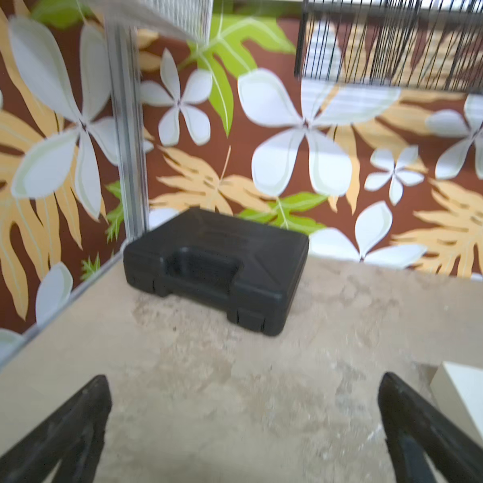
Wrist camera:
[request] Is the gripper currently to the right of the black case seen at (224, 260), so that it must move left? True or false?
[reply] true
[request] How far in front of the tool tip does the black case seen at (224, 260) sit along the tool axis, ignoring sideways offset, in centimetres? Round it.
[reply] 24
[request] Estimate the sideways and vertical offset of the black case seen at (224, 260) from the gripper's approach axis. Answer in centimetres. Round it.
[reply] 3 to the left, then 10 down
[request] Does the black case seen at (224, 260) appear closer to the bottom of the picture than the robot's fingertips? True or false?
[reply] false
